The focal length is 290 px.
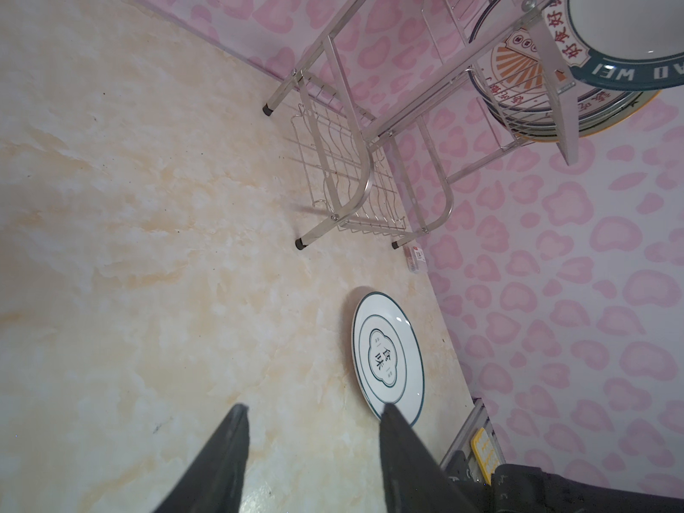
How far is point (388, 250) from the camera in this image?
2.131 ft

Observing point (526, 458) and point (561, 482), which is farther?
point (526, 458)

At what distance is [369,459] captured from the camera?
0.393 m

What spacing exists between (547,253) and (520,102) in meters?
0.422

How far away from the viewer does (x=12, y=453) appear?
0.521 feet

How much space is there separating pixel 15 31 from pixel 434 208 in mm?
818

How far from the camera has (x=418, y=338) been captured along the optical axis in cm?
61.9

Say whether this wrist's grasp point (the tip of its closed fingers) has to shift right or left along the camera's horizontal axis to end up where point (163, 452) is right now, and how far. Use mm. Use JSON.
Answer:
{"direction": "left", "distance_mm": 135}

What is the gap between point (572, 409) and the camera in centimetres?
67.7

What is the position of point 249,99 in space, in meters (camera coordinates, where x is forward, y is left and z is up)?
(0.452, 0.153, 0.239)

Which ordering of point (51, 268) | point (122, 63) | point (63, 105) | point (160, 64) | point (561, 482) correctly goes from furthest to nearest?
point (561, 482), point (160, 64), point (122, 63), point (63, 105), point (51, 268)

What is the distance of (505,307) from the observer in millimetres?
742

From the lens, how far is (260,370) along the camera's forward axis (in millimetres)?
311

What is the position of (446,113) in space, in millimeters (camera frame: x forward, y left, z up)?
(808, -275, 362)

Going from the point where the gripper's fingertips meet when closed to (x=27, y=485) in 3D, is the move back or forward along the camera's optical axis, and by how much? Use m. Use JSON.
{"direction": "forward", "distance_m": 0.066}

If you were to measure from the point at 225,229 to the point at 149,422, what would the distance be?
197 mm

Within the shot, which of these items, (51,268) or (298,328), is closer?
(51,268)

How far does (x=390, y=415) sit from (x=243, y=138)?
0.420m

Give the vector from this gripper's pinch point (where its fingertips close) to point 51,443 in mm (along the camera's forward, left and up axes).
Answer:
(80, 185, -68)

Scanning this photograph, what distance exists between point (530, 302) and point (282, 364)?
2.067 ft

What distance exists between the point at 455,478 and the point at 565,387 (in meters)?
0.347

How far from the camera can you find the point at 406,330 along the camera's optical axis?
55.6 centimetres

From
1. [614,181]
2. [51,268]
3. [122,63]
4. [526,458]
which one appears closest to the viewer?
[51,268]

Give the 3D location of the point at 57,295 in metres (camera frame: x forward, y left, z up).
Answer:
(0.198, 0.219, -0.028)

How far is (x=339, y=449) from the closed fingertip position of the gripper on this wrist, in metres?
0.318

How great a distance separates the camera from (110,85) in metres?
0.282
